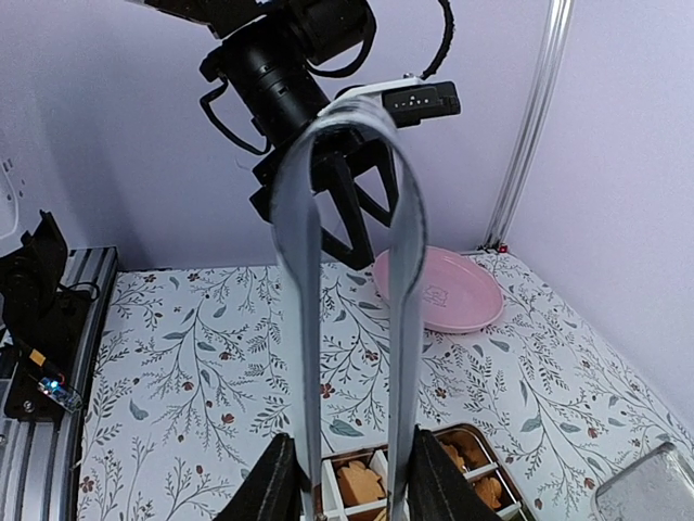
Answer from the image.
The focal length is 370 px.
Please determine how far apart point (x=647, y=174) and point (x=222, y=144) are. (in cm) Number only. 64.1
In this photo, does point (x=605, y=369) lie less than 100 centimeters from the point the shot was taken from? yes
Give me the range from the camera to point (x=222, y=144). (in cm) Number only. 49.0
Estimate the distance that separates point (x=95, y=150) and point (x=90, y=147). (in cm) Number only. 1.0
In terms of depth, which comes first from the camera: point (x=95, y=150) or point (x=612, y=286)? point (x=95, y=150)
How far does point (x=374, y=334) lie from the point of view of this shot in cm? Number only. 44.8
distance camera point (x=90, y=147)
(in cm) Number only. 42.0
